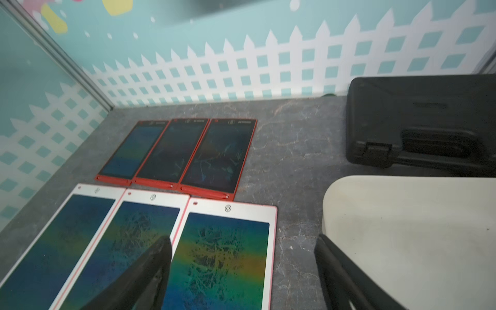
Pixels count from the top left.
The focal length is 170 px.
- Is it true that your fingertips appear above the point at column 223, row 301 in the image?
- Yes.
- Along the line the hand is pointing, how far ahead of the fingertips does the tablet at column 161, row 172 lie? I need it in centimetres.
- 31.3 centimetres.
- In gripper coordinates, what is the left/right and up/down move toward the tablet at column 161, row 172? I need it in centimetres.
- Left 21.8 centimetres, down 16.1 centimetres.
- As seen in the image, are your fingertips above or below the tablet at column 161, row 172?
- Below.
